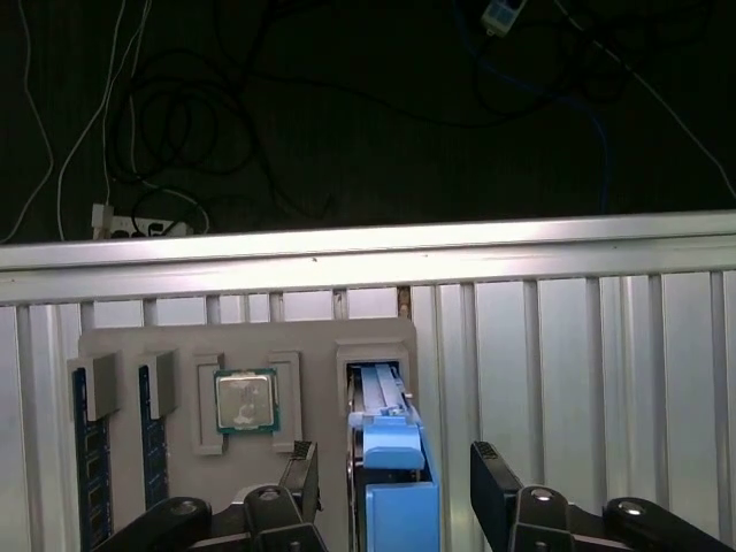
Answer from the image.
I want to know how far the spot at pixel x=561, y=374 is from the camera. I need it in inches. 11.3
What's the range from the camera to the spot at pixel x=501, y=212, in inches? 44.5
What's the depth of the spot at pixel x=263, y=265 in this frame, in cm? 28.4
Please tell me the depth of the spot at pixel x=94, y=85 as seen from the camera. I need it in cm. 111.7
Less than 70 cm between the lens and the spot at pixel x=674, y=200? No.
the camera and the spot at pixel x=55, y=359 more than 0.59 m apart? No.
